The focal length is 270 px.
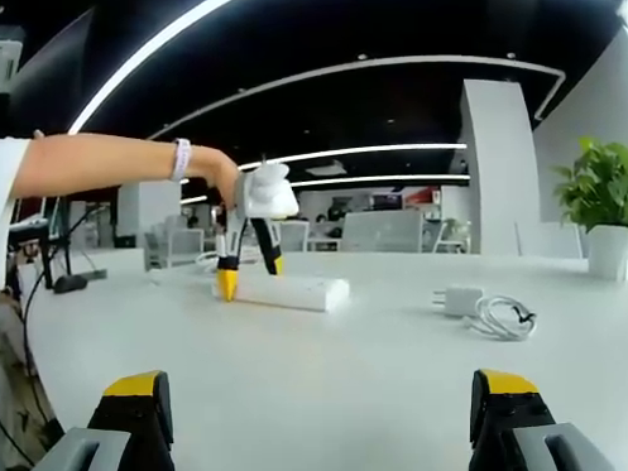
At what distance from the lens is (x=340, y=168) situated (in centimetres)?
488.1

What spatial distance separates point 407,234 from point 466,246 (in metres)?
1.761

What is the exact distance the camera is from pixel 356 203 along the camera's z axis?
487.1 centimetres

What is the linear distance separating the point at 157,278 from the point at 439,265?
0.795 meters

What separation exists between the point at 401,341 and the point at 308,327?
4.01 inches

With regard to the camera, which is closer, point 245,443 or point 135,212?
point 245,443

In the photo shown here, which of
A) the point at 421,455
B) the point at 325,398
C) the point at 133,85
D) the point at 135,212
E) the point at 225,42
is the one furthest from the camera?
the point at 135,212

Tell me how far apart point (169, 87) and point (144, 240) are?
2.666 meters

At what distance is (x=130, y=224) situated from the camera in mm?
4161

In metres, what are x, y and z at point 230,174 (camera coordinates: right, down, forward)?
(-0.126, -0.094, 0.384)

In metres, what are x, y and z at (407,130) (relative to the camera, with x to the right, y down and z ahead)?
(1.527, -1.777, 4.006)

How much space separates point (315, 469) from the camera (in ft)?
0.273

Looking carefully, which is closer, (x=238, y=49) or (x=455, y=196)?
(x=238, y=49)

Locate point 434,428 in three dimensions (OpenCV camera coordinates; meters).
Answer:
(0.064, 0.101, 0.103)

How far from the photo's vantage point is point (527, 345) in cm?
17.7

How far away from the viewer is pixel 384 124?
3914 mm

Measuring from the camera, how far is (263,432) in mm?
109

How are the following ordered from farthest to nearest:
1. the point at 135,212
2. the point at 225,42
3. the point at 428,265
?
1. the point at 135,212
2. the point at 225,42
3. the point at 428,265

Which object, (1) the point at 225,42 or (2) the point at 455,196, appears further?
(2) the point at 455,196

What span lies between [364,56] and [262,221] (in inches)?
110.52

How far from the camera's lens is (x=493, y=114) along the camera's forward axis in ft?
7.242

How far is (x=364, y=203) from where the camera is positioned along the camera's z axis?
15.949 feet

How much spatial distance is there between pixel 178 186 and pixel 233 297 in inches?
205.82
